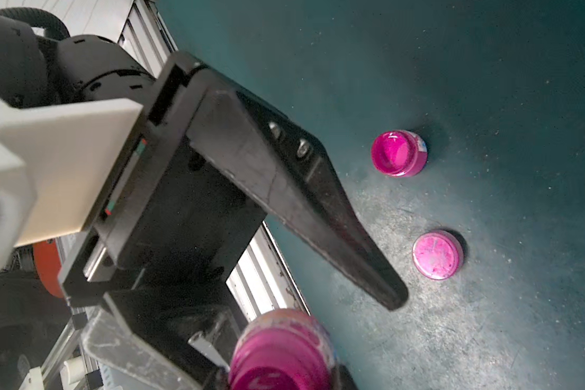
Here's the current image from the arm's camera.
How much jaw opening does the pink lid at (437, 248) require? approx. 3.4 centimetres
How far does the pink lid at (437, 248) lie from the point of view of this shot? approx. 26.3 centimetres
